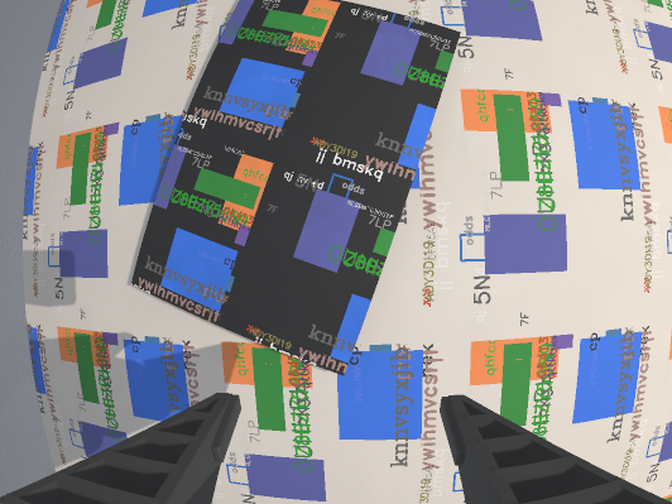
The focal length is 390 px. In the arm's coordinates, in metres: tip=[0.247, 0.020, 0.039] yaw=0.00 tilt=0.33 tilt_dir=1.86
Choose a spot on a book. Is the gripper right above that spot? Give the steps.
Book: at (294, 171)
Going straight down, the gripper lands at: (364, 326)
Gap right in the image ≈ -0.039 m
Gap up in the image ≈ 0.089 m
Image right, in the arm's axes = (cos(yaw), sin(yaw)) = (cos(0.00), sin(0.00)) = (1.000, 0.000)
Image up, in the arm's axes = (-sin(yaw), cos(yaw)) = (0.000, 1.000)
Move = gap right × image right + gap up × image up = -0.039 × (1.000, 0.000) + 0.089 × (0.000, 1.000) = (-0.039, 0.089) m
Target = tip + move = (0.247, 0.020) + (-0.039, 0.089) = (0.208, 0.109) m
Length of the move = √((-0.039)² + 0.089²) = 0.097 m
Lined up (within 0.02 m)? 0.097 ≥ 0.02, so no
